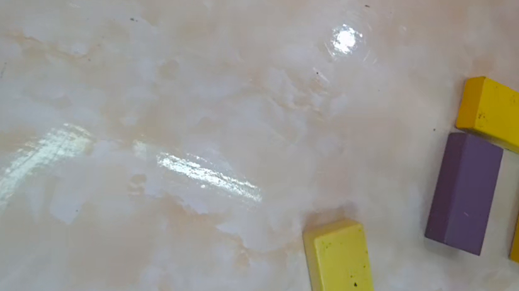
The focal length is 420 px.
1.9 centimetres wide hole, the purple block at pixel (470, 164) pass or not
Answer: No
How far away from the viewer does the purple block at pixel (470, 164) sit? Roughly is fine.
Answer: 24 centimetres
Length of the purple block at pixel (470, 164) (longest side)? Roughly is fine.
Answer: 6 centimetres
